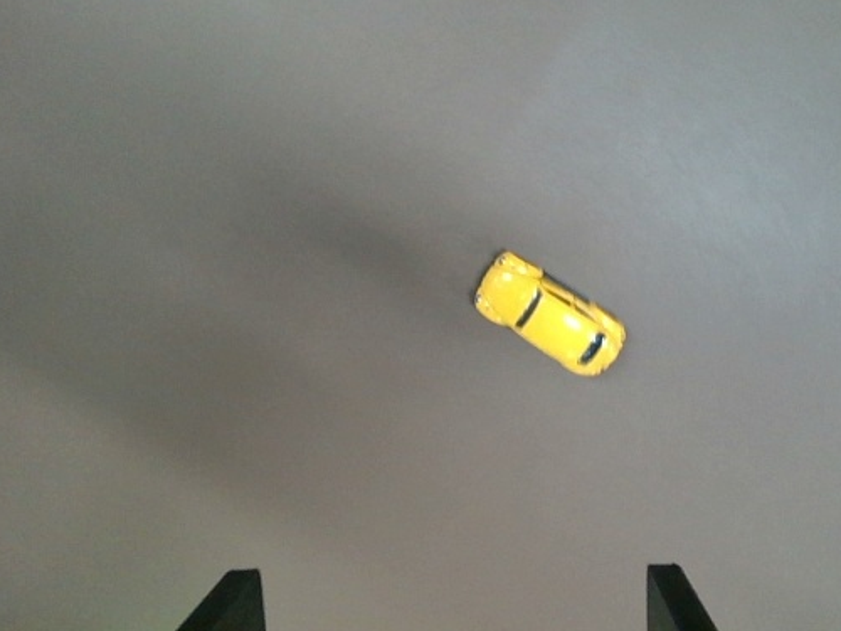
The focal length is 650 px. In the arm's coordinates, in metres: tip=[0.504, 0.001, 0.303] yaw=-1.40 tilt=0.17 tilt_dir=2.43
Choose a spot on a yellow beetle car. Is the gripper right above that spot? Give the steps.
Yellow beetle car: pixel (517, 296)
Going straight down, the gripper lands at: (533, 335)
Gap right in the image ≈ -0.011 m
Gap up in the image ≈ 0.025 m
Image right, in the arm's axes = (cos(yaw), sin(yaw)) = (cos(-1.40), sin(-1.40)) = (0.170, -0.985)
Image up, in the arm's axes = (-sin(yaw), cos(yaw)) = (0.985, 0.170)
Move = gap right · image right + gap up · image up = -0.011 · (0.170, -0.985) + 0.025 · (0.985, 0.170) = (0.023, 0.015) m
Target = tip + move = (0.504, 0.001) + (0.023, 0.015) = (0.527, 0.016) m
Length of the move = √(0.023² + 0.015²) = 0.027 m
Lined up (within 0.02 m)? 0.027 ≥ 0.02, so no
